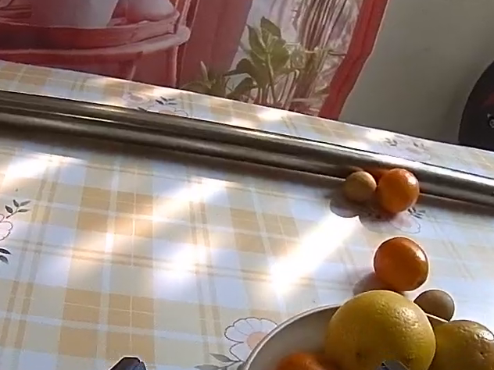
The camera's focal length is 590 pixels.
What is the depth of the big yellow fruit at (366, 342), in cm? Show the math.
True span ≈ 5.3 cm
Edges: (327, 357), (429, 321)
Span in pixels = √((429 − 327)² + (357 − 321)²) = 108 px
Depth = focal length × true span ÷ span in pixels = 590 × 5.3 ÷ 108 = 29.0 cm
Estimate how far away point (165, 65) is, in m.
0.838
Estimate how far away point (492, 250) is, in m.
0.469
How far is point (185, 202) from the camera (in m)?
0.401
